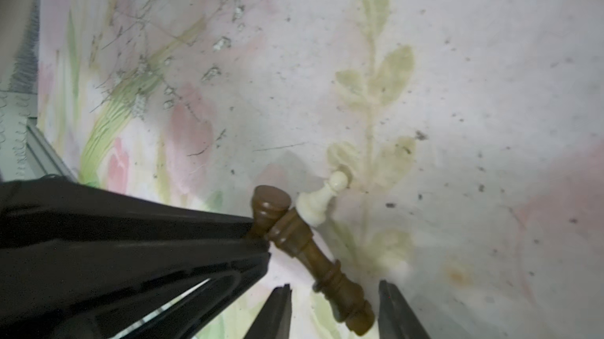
Seen from the gripper's frame, the fingertips reach the white pawn at pixel 312,202 by moving 0.3in left, 0.7in up and 1.2in forward.
